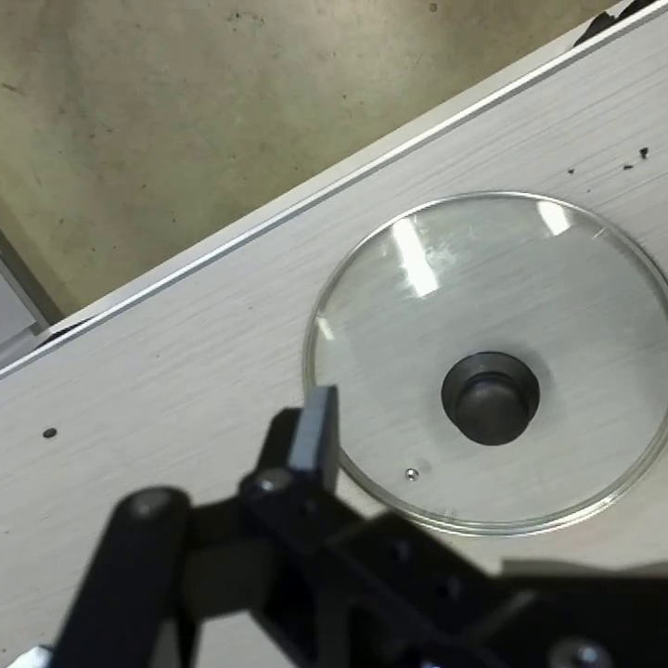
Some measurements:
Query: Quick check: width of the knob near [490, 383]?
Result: About 5.7 cm
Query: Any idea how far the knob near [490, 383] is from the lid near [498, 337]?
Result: About 5.3 cm
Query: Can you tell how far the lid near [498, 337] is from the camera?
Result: About 43.8 cm
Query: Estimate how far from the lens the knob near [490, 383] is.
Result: About 39.4 cm
